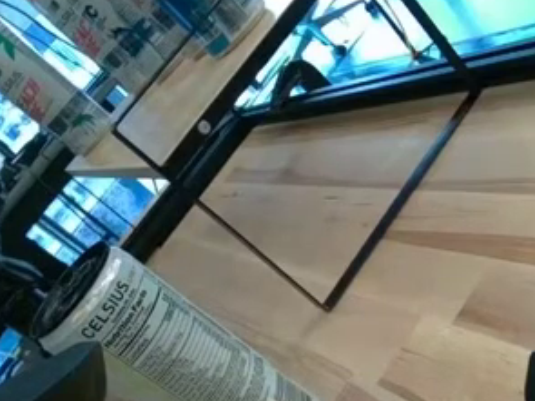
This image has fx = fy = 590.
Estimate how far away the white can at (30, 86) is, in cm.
59.0
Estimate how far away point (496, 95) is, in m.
0.412
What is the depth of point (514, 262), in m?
0.304
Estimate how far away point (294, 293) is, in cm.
44.2
